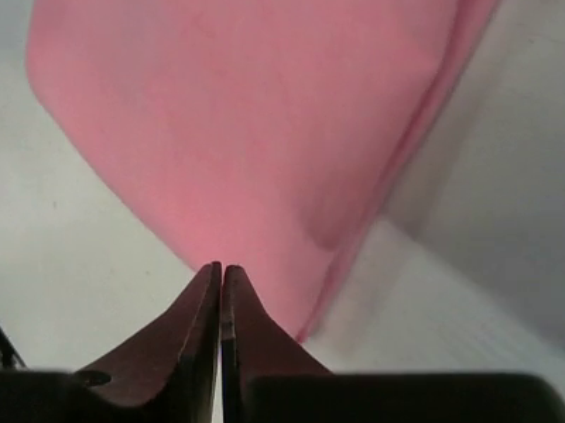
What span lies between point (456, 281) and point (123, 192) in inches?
6.70

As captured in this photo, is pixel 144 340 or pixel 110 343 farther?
pixel 110 343

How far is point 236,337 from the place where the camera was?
0.09 m

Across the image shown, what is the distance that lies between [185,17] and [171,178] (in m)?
0.07

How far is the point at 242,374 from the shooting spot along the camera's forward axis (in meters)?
0.08

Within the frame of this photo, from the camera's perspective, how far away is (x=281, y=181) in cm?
19.3

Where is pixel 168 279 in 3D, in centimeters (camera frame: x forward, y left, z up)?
(26.8, 5.6, -3.4)

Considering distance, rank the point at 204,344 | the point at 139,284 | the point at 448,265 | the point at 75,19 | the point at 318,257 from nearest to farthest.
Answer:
the point at 204,344 → the point at 448,265 → the point at 318,257 → the point at 75,19 → the point at 139,284

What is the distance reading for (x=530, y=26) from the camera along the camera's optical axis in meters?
0.13

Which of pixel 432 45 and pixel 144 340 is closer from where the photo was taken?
pixel 144 340

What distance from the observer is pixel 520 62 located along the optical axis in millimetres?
134

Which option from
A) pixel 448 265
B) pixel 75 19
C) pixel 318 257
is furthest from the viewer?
pixel 75 19

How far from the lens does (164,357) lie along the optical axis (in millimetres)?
85

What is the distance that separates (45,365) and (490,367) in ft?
1.25

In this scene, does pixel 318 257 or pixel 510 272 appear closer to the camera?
pixel 510 272

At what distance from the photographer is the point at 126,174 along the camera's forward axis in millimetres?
263

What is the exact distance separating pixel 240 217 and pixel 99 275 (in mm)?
144

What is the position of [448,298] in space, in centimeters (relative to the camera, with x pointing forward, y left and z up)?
(16.4, -4.8, -2.5)

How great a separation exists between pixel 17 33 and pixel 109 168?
113mm

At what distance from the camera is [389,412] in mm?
33

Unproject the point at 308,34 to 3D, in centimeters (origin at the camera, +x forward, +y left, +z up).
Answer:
(17.0, -0.8, 5.4)

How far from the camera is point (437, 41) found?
14.0 centimetres

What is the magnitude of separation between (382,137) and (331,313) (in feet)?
0.23
